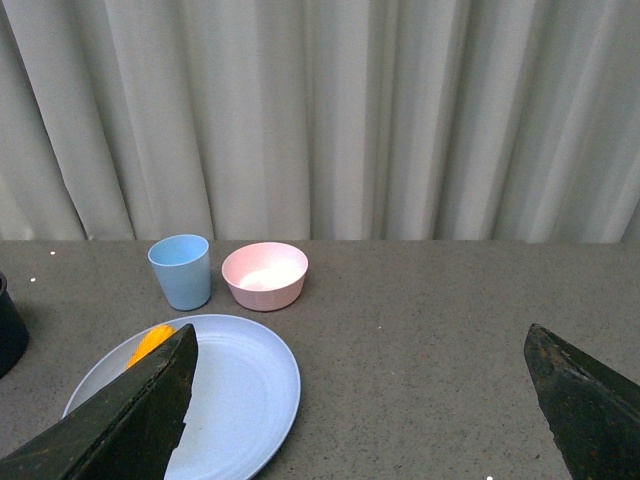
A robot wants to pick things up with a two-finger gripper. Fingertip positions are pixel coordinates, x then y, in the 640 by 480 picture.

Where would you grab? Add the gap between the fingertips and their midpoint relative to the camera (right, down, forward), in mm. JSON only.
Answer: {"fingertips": [[149, 288], [219, 270]], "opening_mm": 90, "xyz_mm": [-178, 45, 524]}

